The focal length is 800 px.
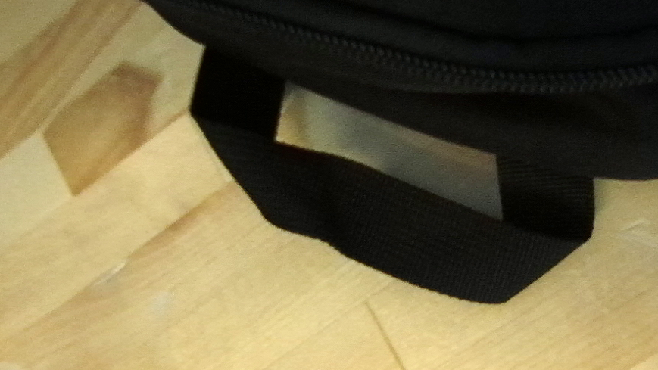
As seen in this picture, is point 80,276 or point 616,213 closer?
point 616,213

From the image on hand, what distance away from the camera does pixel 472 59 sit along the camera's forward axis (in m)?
0.139

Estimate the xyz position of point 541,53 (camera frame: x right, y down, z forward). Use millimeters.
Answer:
(37, -23, 136)

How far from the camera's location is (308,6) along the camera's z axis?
149 mm

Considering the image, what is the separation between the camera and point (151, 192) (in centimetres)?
27.3

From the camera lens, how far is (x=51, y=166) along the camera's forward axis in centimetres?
29.0

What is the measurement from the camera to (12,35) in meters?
0.302

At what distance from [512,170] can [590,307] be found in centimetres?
4.4

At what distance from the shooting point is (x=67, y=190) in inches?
11.28

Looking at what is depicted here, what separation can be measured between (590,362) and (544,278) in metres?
0.027

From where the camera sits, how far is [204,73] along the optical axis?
0.807 feet

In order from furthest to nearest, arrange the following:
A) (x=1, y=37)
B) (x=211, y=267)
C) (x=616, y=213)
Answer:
(x=1, y=37) → (x=211, y=267) → (x=616, y=213)

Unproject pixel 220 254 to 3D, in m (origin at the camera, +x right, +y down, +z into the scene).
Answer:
(-0.033, 0.022, 0.260)

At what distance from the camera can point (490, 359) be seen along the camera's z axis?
22.1cm

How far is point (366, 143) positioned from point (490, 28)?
10.9cm

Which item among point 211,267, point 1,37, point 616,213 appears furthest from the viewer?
point 1,37

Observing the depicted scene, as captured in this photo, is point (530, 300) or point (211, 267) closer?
point (530, 300)

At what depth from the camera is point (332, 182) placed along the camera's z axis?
0.766ft

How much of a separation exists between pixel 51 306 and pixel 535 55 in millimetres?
206

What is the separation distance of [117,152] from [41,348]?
71 mm

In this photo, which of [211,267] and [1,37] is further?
[1,37]

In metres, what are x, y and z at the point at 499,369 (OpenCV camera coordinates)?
(0.048, 0.053, 0.220)

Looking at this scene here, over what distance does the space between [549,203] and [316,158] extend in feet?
0.225
